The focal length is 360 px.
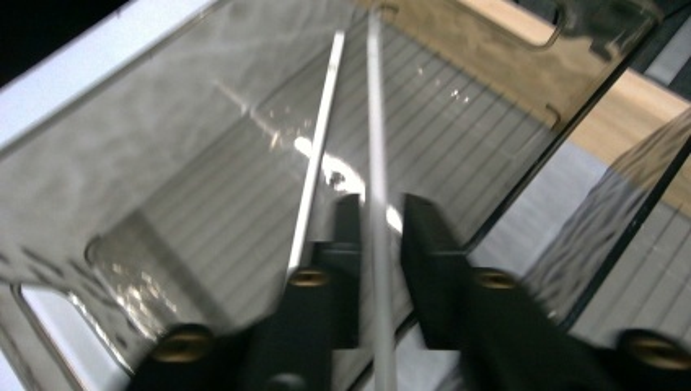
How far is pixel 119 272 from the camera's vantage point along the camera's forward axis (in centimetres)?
19.2

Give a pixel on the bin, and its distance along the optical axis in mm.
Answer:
[163, 163], 200 mm

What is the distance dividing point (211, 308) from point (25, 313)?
0.249ft

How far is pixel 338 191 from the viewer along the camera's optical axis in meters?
0.204

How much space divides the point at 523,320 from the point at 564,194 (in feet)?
0.566

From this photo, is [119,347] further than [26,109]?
No

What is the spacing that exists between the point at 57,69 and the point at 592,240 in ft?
1.093

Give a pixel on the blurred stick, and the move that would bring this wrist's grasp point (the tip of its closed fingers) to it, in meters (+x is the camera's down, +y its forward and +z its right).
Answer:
(374, 123), offset (-0.051, 0.102, 0.009)

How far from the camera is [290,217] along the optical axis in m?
0.199

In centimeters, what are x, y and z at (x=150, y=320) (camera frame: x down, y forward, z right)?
(6.5, 18.3, -10.1)

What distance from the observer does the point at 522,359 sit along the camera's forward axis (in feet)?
0.162

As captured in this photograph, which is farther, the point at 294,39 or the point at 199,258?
the point at 294,39

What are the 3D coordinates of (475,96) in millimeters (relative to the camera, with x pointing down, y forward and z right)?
(-63, 224, 82)

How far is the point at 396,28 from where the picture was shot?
247mm

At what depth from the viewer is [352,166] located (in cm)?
20.9

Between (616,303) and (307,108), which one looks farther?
(307,108)

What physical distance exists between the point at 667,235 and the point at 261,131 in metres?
0.235

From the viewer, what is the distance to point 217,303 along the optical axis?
0.607 feet

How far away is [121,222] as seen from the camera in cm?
20.2
